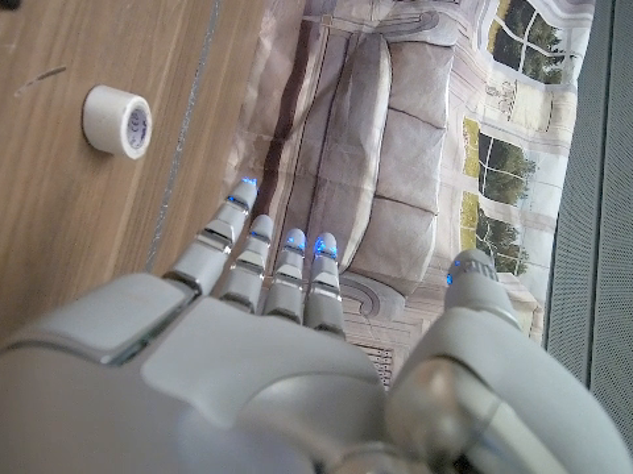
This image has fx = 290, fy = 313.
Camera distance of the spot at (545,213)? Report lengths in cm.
Roughly 74.7 centimeters.

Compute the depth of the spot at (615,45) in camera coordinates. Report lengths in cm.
152.4 centimeters, roughly.

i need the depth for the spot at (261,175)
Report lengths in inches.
24.2 inches, roughly.

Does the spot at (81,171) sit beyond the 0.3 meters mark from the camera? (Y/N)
N.

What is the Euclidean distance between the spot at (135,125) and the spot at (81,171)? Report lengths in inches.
They're about 1.8 inches apart.

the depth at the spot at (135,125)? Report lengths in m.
0.210 meters, roughly.

